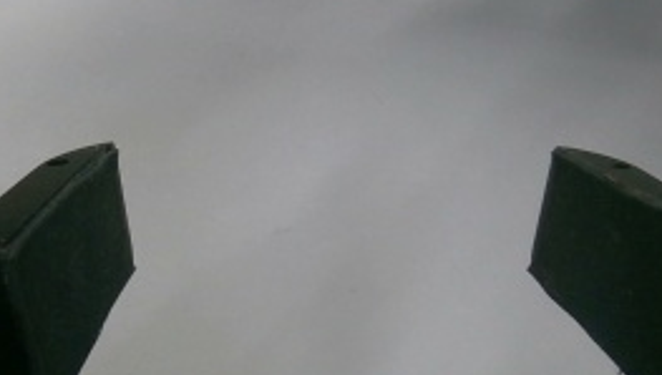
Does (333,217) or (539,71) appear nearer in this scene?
(333,217)

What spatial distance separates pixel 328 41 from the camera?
0.750ft

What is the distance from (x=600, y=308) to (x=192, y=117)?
0.155 meters

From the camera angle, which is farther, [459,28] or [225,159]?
[459,28]

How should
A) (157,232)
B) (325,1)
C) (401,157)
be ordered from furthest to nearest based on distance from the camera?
(325,1) > (401,157) > (157,232)

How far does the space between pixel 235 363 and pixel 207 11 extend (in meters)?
0.144

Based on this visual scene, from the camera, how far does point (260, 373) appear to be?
16.3 centimetres

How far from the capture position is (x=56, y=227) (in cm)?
8.0

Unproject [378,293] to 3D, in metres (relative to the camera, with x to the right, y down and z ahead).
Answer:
(0.016, 0.035, 0.180)

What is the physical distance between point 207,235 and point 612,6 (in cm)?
20.9

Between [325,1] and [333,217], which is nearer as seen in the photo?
[333,217]

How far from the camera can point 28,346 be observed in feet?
0.236

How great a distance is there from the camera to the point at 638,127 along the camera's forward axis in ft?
0.748

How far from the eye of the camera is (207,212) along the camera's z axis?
186mm

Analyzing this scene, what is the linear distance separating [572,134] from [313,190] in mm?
107

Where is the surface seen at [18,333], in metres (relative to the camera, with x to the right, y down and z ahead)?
(-0.043, 0.020, 0.071)

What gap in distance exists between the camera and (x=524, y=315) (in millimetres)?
183

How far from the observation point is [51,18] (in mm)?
216

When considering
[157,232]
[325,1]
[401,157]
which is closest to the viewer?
[157,232]

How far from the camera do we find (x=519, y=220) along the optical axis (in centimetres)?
20.1

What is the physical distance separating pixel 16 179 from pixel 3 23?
0.234 ft

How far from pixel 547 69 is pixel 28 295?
0.220 meters

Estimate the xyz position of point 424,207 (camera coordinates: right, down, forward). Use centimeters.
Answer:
(3.3, 0.7, 19.8)
